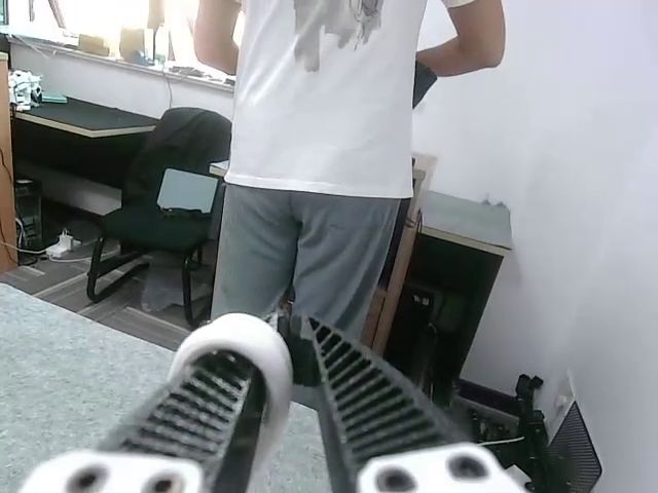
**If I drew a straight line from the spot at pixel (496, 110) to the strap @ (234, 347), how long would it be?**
1.56 meters

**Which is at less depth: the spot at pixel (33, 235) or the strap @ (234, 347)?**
The strap @ (234, 347)

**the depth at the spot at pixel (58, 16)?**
2.15 meters

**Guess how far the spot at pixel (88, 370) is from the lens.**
0.59 meters

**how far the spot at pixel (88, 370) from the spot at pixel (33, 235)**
1.85 meters

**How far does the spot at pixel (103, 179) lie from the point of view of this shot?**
2.17 meters

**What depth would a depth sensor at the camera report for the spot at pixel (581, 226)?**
1.42 meters

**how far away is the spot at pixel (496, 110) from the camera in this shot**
1.49 meters

